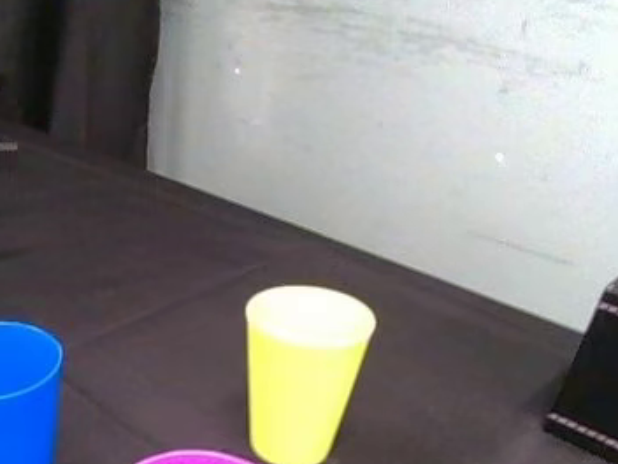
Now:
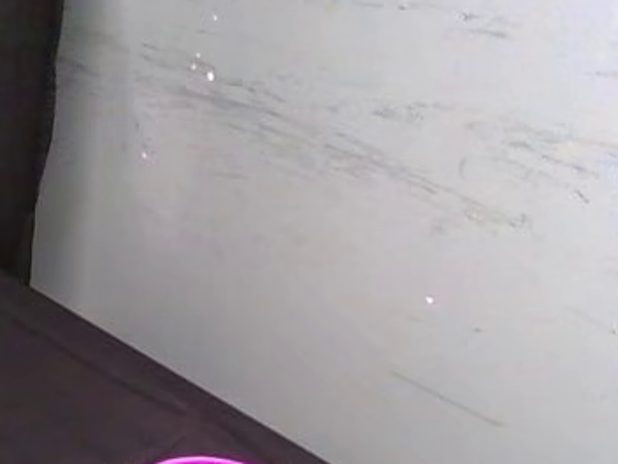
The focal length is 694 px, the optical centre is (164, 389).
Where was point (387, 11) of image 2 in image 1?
out of view
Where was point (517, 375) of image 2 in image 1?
[582, 213]
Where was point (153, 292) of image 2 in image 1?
[249, 195]
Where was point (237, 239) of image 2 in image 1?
[324, 133]
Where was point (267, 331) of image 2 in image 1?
[354, 212]
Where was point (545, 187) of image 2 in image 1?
[599, 33]
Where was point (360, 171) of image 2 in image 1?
[432, 50]
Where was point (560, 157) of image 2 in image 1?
[612, 3]
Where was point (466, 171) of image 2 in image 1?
[526, 32]
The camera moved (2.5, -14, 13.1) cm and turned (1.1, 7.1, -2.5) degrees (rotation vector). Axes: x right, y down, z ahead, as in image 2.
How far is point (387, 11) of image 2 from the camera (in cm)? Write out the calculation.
In image 1: out of view, so can't triangulate
Depth ≈ 62.0 cm
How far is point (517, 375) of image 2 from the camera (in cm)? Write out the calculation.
In image 1: (582, 213)
Lens distortion: small
Without the rotation = (582, 213) rotated by (-1.1, -7.1, 2.5) degrees = (477, 253)
Shift in y = 253 − 375 = -122 px
Pixels from centre = 253 − 389 = -136 px
Depth = (focal length × move down − pixels from centre × move ahead) ÷ shift = (694 × (-14) − (-136) × 13.1) ÷ (-122) = (-9716 − (-1781.6)) ÷ (-122) = -7934.4 ÷ (-122) = 65.0 cm
